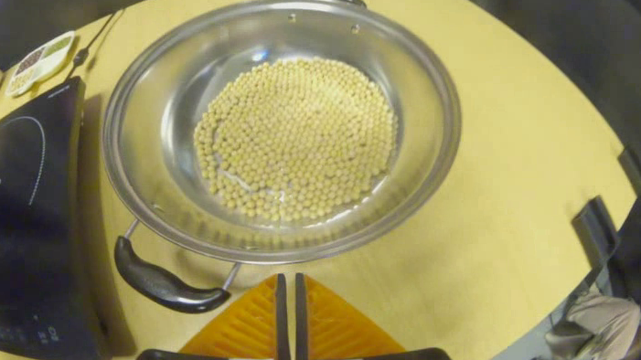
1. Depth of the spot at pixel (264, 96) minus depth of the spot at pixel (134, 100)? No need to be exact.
6 cm
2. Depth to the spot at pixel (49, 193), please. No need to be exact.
17 cm
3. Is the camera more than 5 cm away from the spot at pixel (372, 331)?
yes
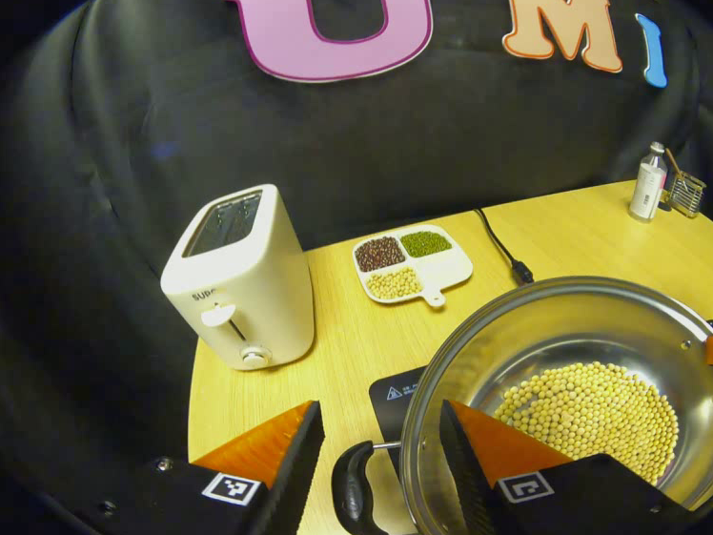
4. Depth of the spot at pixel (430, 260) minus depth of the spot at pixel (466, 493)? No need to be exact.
34 cm
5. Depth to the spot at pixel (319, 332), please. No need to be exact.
36 cm
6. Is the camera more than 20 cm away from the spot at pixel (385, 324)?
yes
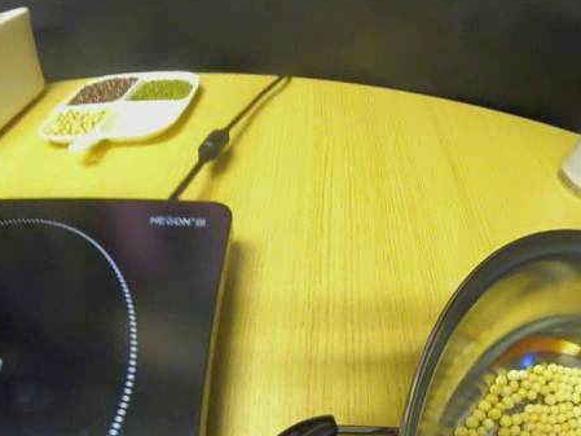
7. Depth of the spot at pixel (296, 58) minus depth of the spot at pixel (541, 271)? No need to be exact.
32 cm
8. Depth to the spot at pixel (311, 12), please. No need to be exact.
42 cm
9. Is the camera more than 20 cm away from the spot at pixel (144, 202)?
yes
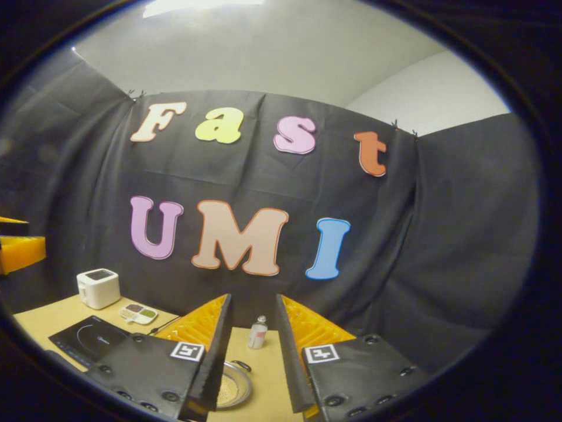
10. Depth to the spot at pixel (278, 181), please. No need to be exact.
76 cm
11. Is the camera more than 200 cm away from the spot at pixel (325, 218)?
no
